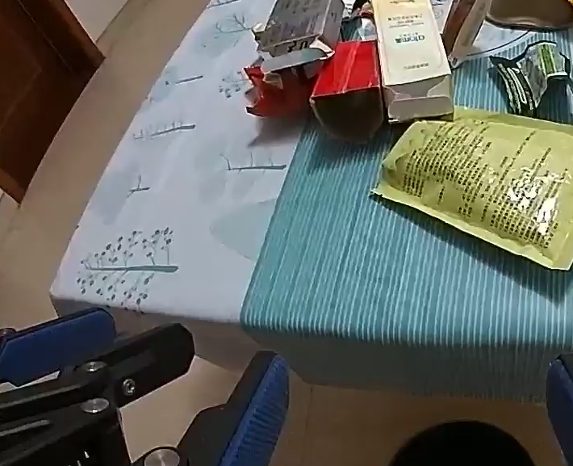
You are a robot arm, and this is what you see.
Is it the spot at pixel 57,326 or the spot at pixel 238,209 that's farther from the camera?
the spot at pixel 238,209
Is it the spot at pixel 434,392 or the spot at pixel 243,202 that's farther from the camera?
the spot at pixel 243,202
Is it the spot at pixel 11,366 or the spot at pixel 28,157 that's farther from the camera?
the spot at pixel 28,157
